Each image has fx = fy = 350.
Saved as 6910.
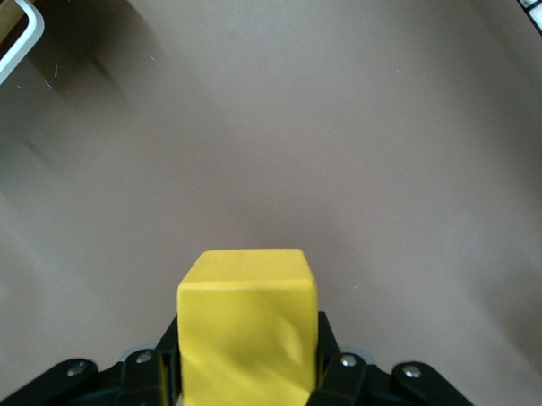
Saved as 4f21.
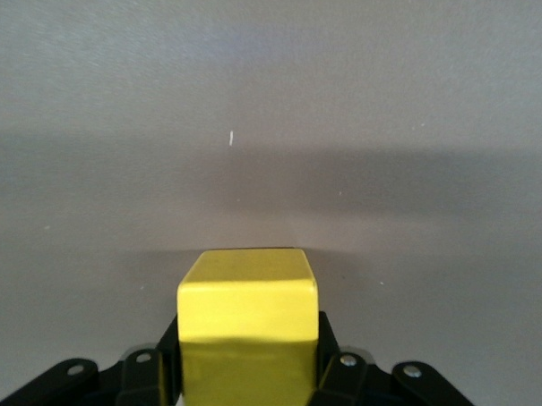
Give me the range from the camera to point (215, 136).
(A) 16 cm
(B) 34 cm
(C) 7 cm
(A) 16 cm
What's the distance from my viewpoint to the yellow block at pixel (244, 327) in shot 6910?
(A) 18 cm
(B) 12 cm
(B) 12 cm
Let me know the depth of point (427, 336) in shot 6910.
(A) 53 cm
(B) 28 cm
(A) 53 cm
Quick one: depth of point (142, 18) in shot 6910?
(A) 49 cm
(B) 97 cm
(A) 49 cm
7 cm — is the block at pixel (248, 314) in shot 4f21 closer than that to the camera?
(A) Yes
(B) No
(B) No
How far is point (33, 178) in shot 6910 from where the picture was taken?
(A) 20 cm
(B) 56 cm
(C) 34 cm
(B) 56 cm
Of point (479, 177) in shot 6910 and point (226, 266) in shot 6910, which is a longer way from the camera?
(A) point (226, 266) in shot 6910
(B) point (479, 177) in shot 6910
(B) point (479, 177) in shot 6910
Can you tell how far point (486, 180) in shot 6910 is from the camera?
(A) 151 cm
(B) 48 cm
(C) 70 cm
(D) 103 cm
(B) 48 cm
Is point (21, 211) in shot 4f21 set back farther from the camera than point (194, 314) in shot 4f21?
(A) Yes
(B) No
(A) Yes
